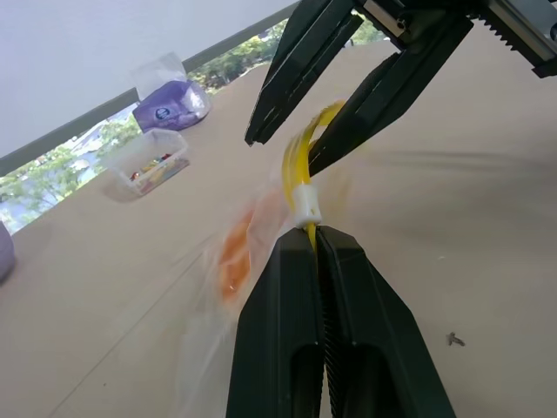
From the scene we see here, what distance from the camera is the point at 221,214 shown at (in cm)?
32.6

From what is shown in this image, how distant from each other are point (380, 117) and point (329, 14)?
3.8cm

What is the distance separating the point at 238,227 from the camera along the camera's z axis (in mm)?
294

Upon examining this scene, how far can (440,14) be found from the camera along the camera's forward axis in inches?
4.64

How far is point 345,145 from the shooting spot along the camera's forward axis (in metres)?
0.123

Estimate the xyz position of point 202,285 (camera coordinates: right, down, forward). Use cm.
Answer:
(-5.7, 5.6, 25.5)

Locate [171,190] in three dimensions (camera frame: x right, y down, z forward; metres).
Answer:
(-0.128, -0.024, 0.411)

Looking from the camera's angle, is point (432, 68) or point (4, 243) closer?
point (432, 68)

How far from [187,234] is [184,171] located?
14.9cm

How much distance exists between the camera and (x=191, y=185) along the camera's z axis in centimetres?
40.5

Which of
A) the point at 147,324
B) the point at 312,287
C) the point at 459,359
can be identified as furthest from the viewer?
the point at 147,324

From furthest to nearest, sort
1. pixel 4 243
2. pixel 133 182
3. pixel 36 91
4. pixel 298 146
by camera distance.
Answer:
pixel 36 91 > pixel 133 182 > pixel 4 243 > pixel 298 146

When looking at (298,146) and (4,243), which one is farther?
(4,243)

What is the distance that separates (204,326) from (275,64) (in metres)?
0.172

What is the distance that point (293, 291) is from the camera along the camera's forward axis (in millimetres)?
67

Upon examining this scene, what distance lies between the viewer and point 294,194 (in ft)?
0.334

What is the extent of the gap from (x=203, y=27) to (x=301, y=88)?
0.818 m

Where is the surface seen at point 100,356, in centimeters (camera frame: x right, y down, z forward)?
(-12.1, 10.0, 23.1)

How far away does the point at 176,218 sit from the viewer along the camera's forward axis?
1.154 feet

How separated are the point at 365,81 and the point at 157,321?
20.6cm

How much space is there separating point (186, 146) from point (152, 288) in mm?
247

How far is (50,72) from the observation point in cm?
60.6

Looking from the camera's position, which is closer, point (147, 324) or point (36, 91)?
point (147, 324)
